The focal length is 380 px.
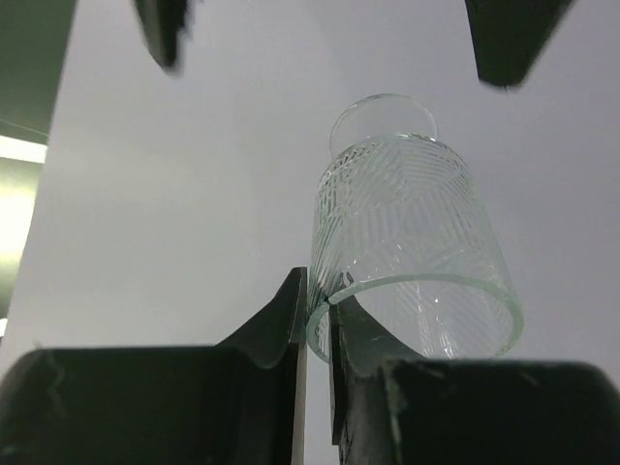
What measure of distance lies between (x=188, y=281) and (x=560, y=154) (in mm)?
536

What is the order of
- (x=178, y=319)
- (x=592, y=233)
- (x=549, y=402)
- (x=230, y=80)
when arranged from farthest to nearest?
(x=178, y=319) → (x=230, y=80) → (x=592, y=233) → (x=549, y=402)

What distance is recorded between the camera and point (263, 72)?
1.713 ft

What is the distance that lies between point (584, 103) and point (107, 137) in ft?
2.17

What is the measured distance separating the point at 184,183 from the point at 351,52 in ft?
0.98

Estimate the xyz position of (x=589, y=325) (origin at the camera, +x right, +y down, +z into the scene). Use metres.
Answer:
(0.350, 0.118, 0.477)

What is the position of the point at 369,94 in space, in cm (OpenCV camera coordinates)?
(7.2, -18.3, 49.8)

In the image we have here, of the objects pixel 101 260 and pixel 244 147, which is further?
pixel 101 260

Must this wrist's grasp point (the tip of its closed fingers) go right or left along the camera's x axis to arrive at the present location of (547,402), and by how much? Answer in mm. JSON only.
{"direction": "right", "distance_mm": 18}

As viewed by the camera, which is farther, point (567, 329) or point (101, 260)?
point (101, 260)

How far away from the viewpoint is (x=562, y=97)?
461 mm

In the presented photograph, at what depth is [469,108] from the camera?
483mm

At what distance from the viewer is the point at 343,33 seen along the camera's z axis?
498 millimetres

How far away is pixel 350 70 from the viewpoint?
1.644ft

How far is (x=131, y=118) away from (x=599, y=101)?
0.63 metres

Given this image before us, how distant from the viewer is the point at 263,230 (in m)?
0.54

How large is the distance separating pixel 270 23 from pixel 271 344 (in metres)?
0.54

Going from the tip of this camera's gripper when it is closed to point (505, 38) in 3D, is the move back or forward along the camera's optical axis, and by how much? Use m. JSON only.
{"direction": "back", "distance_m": 0.041}

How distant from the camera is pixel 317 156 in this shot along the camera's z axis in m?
0.52

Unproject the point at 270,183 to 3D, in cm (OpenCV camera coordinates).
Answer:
(-6.2, -7.0, 53.4)

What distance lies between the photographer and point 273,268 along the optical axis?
54.5 centimetres

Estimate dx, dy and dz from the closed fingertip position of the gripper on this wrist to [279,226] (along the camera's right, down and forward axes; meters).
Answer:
(-0.051, -0.029, 0.389)

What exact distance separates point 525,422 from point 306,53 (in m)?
0.55

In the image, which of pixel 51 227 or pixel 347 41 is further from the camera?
pixel 51 227

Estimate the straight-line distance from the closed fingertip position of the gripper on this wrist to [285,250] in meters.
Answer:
0.39

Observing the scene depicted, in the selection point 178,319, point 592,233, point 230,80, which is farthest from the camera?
point 178,319

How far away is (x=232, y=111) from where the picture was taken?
53.6cm
